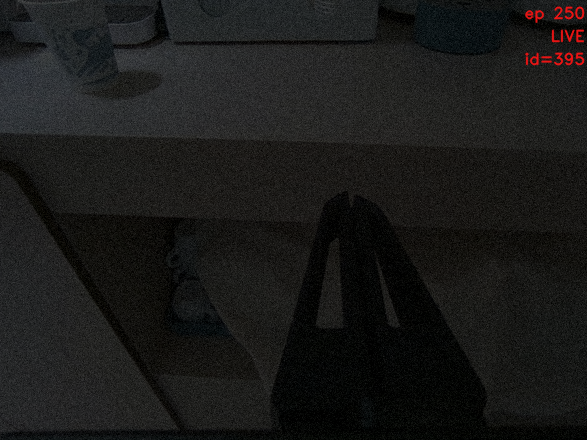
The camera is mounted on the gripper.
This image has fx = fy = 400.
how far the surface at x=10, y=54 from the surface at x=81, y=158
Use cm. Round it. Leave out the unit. 27
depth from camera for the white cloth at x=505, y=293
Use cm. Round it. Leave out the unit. 61
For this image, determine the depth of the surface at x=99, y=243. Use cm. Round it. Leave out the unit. 56
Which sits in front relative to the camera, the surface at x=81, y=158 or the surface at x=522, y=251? surface at x=81, y=158
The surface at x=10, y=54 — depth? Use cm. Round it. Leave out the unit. 55
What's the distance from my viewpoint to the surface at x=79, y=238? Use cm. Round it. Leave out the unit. 51
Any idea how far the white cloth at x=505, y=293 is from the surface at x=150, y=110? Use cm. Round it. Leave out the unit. 57
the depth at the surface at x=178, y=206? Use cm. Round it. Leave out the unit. 43
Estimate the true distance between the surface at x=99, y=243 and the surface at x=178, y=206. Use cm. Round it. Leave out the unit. 19
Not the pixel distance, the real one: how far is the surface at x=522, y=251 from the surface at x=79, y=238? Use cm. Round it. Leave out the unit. 64
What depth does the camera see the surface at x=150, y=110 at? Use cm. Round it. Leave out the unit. 41
